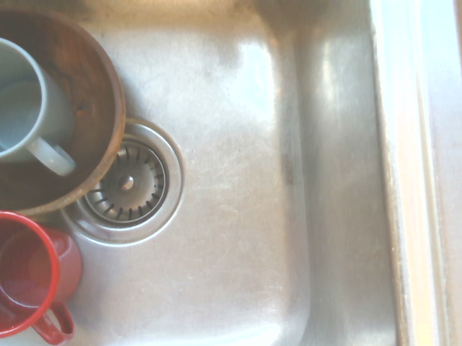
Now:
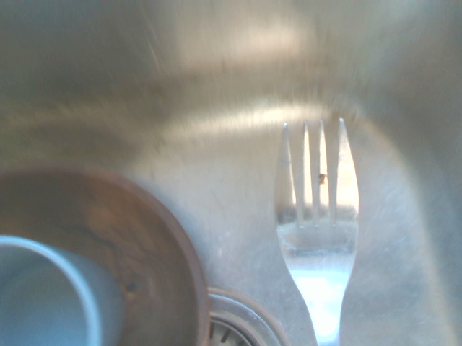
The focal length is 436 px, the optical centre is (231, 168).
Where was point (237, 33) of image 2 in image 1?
out of view
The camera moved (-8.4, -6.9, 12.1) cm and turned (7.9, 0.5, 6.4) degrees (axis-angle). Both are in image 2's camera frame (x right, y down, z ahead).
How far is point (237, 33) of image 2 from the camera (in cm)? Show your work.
Match in image 1: out of view, so can't triangulate
Depth ≈ 18.9 cm
